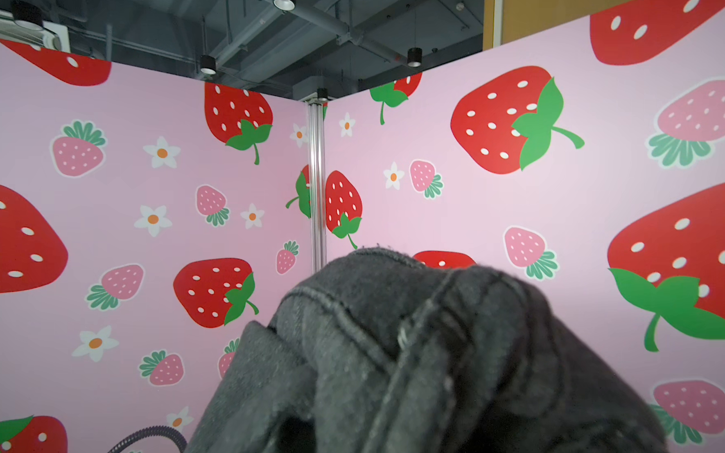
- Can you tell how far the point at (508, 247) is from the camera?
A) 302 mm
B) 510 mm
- B) 510 mm
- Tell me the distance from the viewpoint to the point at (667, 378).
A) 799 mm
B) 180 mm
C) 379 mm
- C) 379 mm
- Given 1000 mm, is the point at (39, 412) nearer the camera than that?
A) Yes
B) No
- A) Yes
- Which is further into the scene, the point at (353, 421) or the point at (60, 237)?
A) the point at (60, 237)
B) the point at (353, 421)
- A) the point at (60, 237)
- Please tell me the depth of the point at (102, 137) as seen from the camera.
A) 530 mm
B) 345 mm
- A) 530 mm
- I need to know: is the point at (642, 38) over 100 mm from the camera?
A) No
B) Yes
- B) Yes
